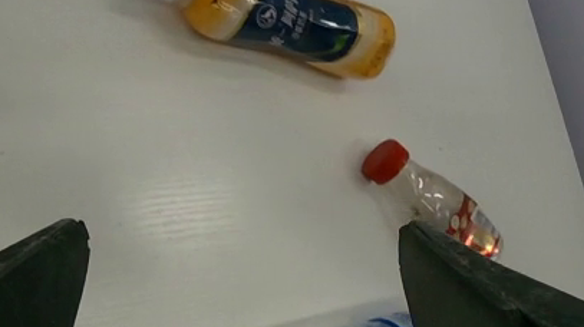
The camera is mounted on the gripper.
If this photo were mirrored horizontally, would the orange bottle @ (234, 2) appear to the right or left of the red-capped bottle @ (431, 200)? Format: JSON Answer: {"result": "right"}
If you swept your eyes down from the top edge of the picture, which of the red-capped bottle @ (431, 200) or the orange bottle @ (234, 2) would you come to first? Format: JSON Answer: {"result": "the orange bottle"}
If a cursor that belongs on the red-capped bottle @ (431, 200) sat on the orange bottle @ (234, 2) instead, which way would it be off, right or left? Format: JSON Answer: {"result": "left"}
